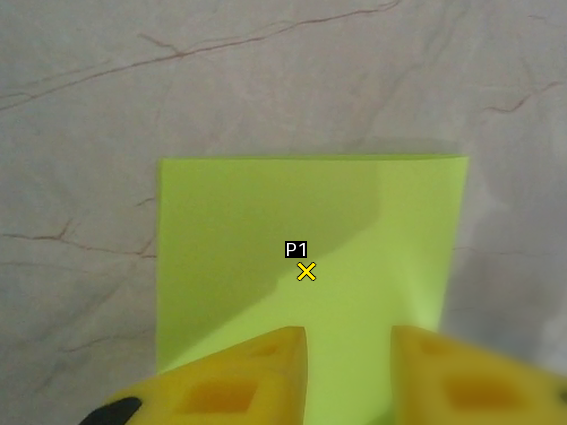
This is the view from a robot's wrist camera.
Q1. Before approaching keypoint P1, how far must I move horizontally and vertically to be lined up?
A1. Left 1.1 cm and up 0.2 cm

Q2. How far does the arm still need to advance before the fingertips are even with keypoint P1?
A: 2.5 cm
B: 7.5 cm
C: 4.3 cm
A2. A

